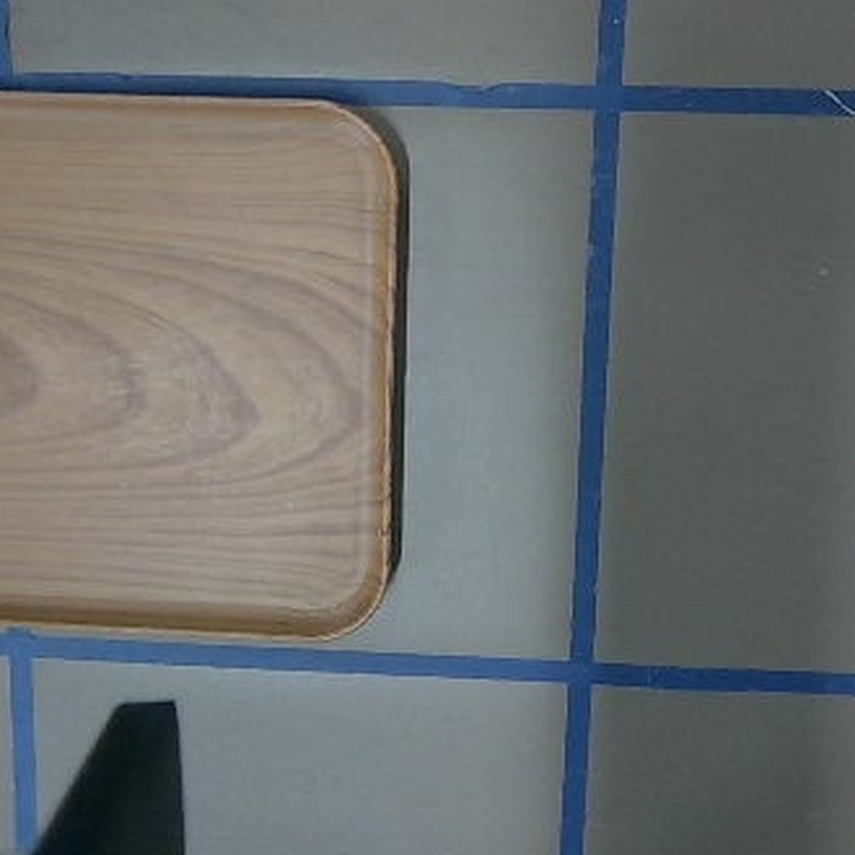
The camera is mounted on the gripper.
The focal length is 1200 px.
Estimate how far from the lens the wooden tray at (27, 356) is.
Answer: Around 49.5 centimetres.
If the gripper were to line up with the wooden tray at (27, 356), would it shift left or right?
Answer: Left.
